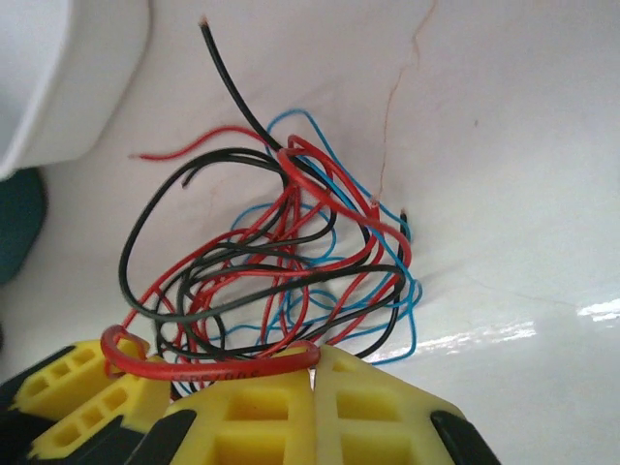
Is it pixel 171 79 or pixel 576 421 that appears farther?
pixel 171 79

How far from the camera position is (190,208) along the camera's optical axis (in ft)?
0.804

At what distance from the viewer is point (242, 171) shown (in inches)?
8.86

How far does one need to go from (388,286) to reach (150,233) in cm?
16.6

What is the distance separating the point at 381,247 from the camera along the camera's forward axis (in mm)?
197

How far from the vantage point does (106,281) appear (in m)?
0.290

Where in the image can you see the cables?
(271,262)

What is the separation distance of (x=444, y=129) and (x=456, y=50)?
34 millimetres

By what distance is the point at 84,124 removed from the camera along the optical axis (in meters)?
0.223

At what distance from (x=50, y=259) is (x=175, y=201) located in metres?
0.145

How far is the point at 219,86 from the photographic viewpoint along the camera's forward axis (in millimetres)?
218

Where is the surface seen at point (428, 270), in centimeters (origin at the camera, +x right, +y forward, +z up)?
(6.3, 19.8, -2.0)

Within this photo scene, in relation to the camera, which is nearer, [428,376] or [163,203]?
[428,376]

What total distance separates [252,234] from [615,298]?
181mm

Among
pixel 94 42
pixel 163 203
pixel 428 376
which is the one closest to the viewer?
pixel 94 42

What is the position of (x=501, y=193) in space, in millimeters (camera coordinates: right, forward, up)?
(90, 177, 18)

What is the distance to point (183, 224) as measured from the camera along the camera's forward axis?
0.250 meters

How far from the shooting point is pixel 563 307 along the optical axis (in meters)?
0.178
